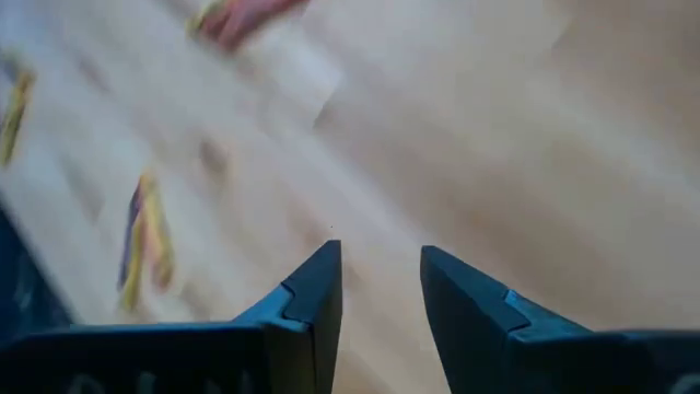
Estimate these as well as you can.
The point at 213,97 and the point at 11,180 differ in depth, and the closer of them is the point at 213,97.
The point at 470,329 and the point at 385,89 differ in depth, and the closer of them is the point at 470,329.
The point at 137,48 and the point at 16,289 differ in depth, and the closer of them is the point at 137,48.
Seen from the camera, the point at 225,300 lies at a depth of 26.8 cm.
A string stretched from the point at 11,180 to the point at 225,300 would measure 35.0 cm.
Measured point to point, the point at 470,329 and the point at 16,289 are 55.5 cm apart.
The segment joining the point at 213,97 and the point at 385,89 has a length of 13.6 cm.
